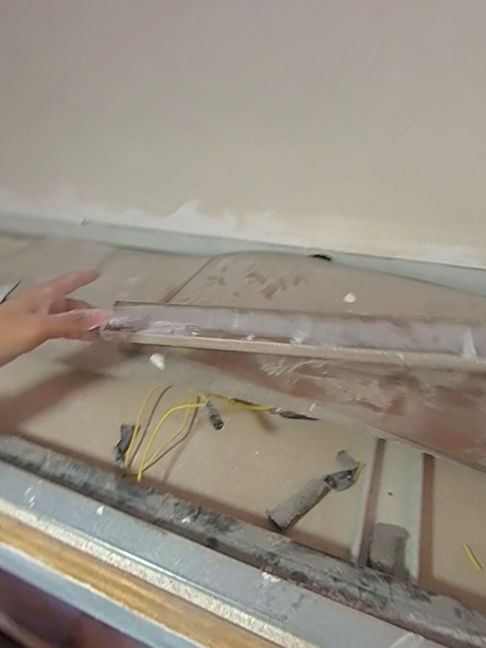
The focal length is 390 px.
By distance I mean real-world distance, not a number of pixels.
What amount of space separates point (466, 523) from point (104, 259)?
2.133 ft

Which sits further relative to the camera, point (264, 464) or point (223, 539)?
point (264, 464)

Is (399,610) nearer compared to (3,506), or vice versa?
(399,610)

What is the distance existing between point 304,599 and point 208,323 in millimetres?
268

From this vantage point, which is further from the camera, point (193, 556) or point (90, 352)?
point (90, 352)

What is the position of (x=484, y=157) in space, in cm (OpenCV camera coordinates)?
(34.3, -23.6, 54.8)

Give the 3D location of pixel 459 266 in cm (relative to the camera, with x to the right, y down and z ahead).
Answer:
(30.9, -8.2, 55.1)

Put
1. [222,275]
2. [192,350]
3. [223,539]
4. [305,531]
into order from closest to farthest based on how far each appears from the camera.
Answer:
[223,539] < [305,531] < [192,350] < [222,275]

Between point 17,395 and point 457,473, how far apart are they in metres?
0.512

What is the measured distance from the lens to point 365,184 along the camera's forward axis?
0.588m

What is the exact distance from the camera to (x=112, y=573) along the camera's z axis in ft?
0.892

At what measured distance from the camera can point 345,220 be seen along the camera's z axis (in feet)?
2.016

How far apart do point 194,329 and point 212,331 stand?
0.070 feet

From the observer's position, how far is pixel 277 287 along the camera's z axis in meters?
0.549

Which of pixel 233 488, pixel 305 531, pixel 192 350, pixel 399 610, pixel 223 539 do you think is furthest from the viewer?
pixel 192 350

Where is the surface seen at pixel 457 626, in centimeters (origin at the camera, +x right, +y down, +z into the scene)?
(14.1, 19.9, 25.3)

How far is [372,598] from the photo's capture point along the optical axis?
26.8cm

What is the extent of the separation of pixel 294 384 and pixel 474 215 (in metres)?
0.402

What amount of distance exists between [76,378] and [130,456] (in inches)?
5.93

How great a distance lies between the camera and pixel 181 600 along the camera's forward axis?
25.8 centimetres

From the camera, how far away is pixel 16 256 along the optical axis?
0.772 meters

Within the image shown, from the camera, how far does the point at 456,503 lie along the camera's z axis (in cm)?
35.8

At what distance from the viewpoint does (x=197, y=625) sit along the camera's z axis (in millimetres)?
244
